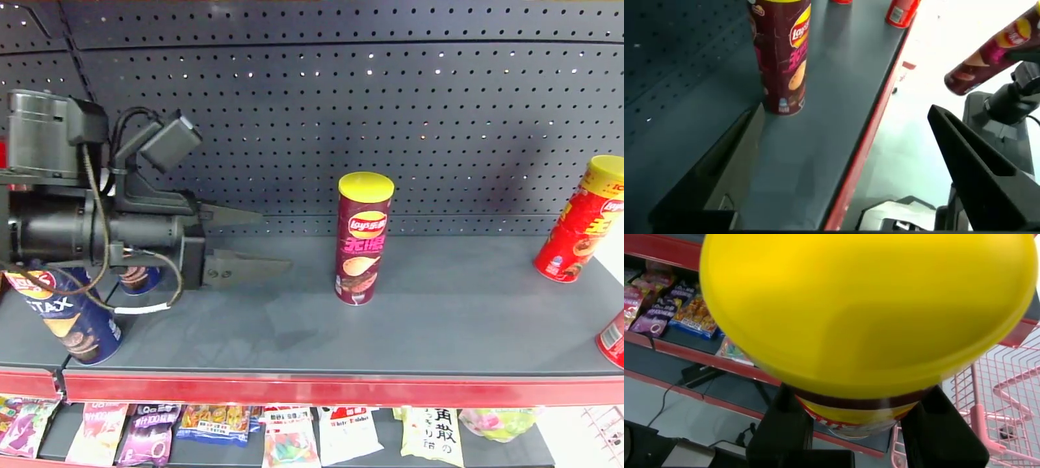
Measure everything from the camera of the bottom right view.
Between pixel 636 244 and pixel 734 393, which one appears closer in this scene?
pixel 636 244

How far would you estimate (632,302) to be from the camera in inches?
30.73

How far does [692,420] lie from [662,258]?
3.204ft

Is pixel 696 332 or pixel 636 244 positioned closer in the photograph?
pixel 636 244

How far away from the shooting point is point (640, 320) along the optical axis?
0.76 meters

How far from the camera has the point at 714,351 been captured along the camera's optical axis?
708 mm

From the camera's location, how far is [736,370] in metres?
0.71

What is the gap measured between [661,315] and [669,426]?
2.012 ft

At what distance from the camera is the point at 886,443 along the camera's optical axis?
944 mm

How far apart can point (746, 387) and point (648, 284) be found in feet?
1.79

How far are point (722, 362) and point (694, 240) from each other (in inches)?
17.60

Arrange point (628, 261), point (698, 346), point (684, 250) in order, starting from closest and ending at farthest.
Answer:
1. point (684, 250)
2. point (698, 346)
3. point (628, 261)

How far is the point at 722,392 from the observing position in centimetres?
105.5

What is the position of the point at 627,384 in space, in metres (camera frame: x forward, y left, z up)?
(1.162, 1.047, -0.170)

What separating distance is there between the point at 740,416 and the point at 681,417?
0.924 ft

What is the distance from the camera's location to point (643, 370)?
1083 millimetres

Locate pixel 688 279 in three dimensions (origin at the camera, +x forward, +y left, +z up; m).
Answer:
(0.845, 0.536, 0.267)

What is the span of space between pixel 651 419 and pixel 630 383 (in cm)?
24.3

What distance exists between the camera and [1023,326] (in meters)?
0.28

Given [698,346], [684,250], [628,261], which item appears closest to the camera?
[684,250]

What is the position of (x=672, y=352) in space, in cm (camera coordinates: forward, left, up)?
(74.2, 52.5, -0.4)

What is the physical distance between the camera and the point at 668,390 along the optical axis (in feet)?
3.76

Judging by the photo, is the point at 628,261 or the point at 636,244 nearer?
the point at 636,244
